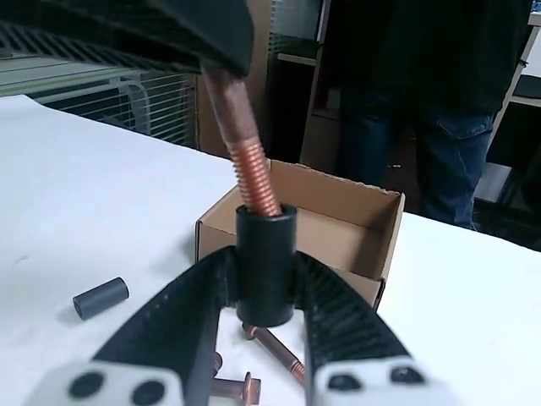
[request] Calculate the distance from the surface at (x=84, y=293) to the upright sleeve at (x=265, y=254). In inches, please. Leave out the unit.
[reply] 8.0
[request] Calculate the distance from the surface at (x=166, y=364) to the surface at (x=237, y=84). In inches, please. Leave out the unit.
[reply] 2.9
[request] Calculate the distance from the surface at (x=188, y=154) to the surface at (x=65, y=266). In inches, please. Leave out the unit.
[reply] 10.0
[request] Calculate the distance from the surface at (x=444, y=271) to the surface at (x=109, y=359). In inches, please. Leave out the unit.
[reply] 13.7
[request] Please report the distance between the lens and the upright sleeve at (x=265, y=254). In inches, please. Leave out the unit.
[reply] 4.8
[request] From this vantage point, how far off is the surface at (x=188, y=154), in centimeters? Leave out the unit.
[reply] 52.6
